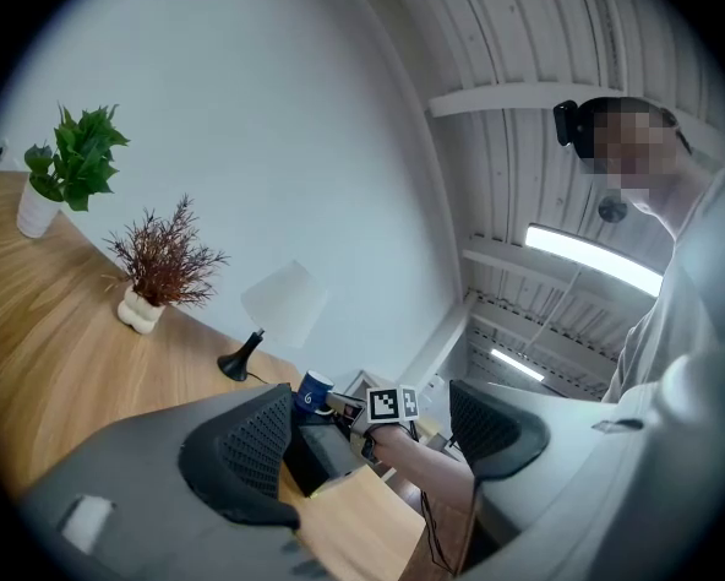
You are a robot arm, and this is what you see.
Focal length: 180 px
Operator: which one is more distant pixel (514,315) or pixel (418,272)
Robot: Pixel (514,315)
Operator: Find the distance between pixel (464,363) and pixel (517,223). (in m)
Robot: 3.55 m
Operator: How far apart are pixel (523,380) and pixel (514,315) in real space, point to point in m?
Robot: 2.12 m
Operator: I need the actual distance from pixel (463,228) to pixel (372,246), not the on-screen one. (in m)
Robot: 1.32 m
